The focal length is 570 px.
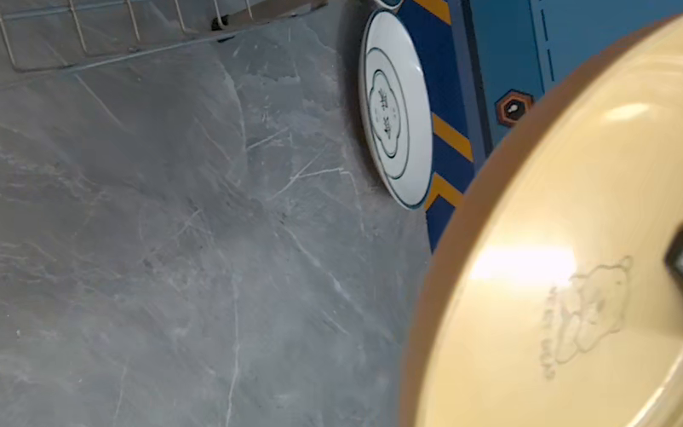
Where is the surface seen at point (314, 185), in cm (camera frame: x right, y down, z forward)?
(-2.7, -2.3, 48.3)

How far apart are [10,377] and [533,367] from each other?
20.1 centimetres

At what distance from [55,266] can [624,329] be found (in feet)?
0.762

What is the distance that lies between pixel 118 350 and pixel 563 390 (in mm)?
195

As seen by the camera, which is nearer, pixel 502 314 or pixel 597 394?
pixel 502 314

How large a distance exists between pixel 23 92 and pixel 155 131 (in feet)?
0.283

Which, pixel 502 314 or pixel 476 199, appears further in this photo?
pixel 502 314

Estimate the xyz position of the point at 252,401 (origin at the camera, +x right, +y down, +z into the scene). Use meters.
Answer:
(-0.062, 0.114, 0.379)

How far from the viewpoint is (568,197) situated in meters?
0.198

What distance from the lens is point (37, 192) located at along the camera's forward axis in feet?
0.783

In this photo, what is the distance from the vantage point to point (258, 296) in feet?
1.293

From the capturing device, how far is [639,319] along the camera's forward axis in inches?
9.55

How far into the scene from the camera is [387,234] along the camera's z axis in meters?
0.621

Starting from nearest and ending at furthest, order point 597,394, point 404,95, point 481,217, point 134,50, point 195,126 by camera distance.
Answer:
point 481,217 < point 597,394 < point 134,50 < point 195,126 < point 404,95

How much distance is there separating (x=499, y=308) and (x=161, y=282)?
0.187 meters

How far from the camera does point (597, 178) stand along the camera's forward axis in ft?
0.666

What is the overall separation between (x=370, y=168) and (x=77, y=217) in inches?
14.73

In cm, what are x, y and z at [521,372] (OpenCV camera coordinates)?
(5.6, 4.8, 20.8)

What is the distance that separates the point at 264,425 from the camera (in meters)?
0.389

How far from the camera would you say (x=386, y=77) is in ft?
2.141

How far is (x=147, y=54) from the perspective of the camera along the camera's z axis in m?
0.311

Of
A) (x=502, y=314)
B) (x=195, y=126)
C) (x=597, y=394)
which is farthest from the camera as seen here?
(x=195, y=126)

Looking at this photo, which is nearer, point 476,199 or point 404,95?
point 476,199
